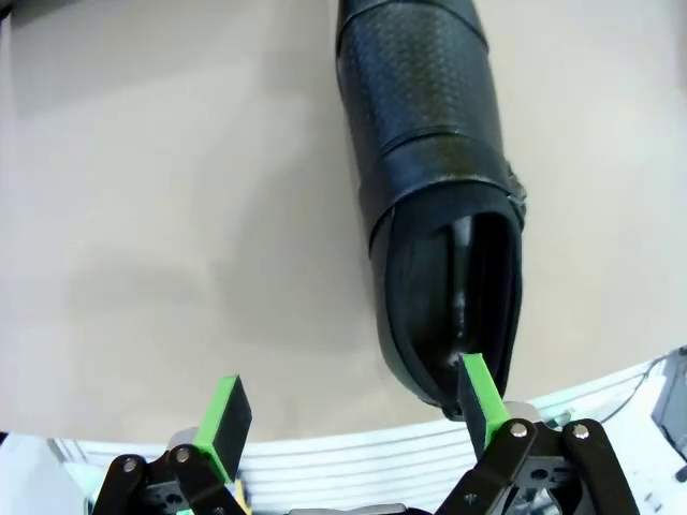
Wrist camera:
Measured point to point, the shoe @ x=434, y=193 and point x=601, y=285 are 0.233 m apart.
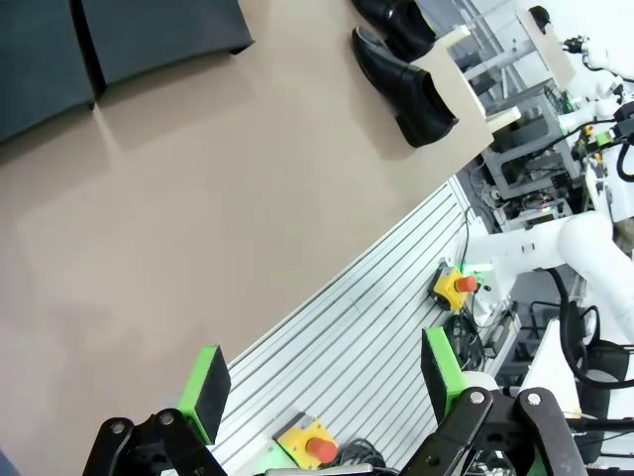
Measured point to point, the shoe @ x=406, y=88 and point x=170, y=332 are 0.552 m apart.
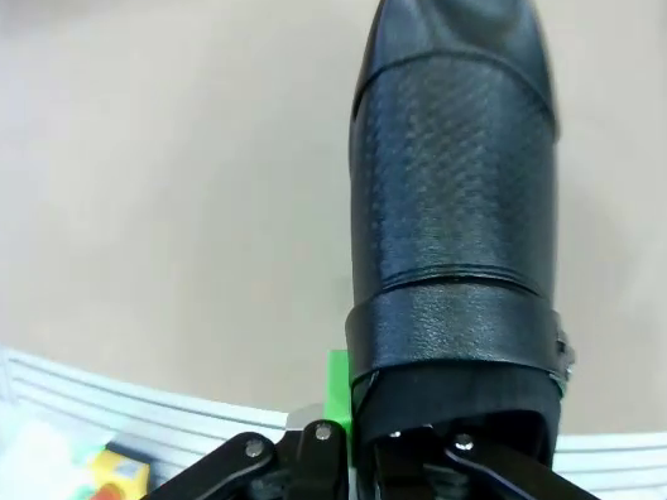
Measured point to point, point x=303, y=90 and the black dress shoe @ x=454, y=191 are 0.173 m apart.
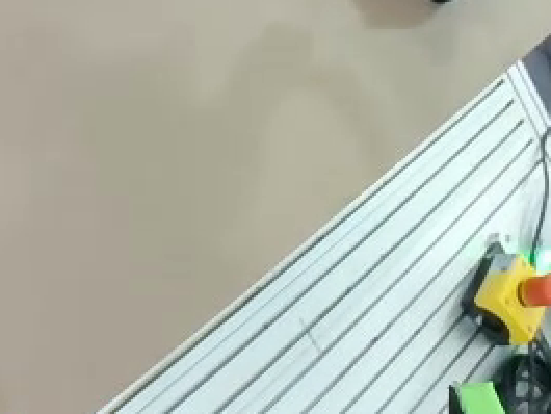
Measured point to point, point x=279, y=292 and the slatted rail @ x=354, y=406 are 0.143 m apart.
